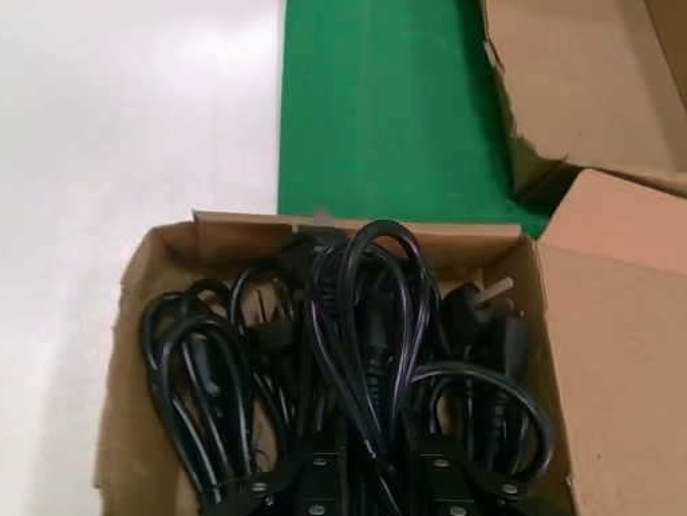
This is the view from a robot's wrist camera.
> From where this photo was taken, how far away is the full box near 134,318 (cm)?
26
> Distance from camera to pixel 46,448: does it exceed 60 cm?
Nope.
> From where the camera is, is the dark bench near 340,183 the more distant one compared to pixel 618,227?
No dark bench visible.
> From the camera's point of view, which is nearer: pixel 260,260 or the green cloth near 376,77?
pixel 260,260
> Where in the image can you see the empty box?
576,62
